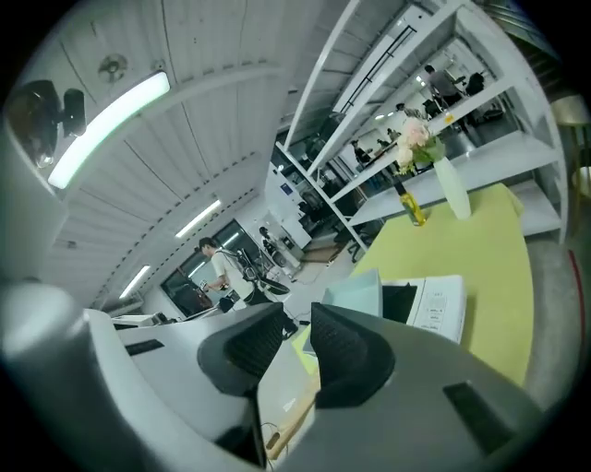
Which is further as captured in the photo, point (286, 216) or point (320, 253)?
point (286, 216)

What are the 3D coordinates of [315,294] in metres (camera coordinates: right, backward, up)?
(0.303, -2.100, -0.943)

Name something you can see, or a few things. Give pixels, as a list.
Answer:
- pan (355,293)
- handle (273,441)

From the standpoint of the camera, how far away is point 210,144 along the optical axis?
1.727m

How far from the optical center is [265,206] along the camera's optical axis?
14.984 ft

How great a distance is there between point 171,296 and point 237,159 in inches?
185.20

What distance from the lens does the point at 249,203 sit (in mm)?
4494

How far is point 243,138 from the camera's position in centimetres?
218.4

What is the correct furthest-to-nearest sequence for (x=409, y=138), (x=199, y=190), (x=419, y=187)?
(x=199, y=190) > (x=419, y=187) > (x=409, y=138)

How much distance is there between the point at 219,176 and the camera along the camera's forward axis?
2561 millimetres

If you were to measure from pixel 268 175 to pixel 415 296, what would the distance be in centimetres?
532.6

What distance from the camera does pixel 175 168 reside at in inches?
61.39

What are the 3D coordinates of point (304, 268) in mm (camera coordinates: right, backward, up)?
(195, -3314, -814)

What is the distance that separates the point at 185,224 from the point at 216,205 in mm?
908

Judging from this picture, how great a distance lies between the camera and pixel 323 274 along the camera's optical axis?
2457 millimetres

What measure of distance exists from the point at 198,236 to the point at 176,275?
1577mm

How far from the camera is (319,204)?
198.38 inches
